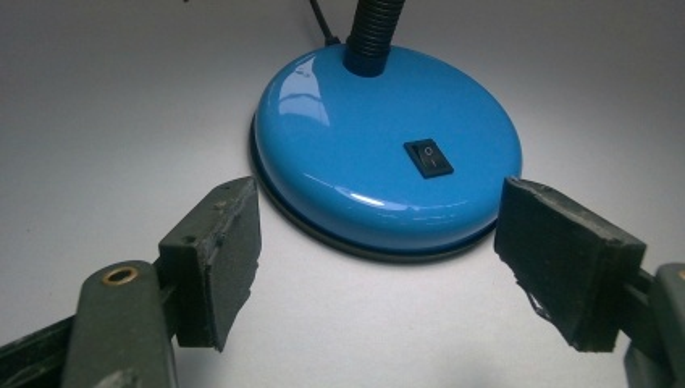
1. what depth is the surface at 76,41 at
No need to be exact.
The photo places the surface at 76,41 at a depth of 219 mm.
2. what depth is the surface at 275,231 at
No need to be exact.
The photo places the surface at 275,231 at a depth of 154 mm.
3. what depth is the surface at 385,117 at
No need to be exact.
The photo places the surface at 385,117 at a depth of 173 mm.
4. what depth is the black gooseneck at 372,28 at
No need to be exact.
The photo places the black gooseneck at 372,28 at a depth of 175 mm.
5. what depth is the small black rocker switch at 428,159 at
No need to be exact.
The photo places the small black rocker switch at 428,159 at a depth of 157 mm.
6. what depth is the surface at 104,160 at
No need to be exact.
The photo places the surface at 104,160 at a depth of 165 mm.
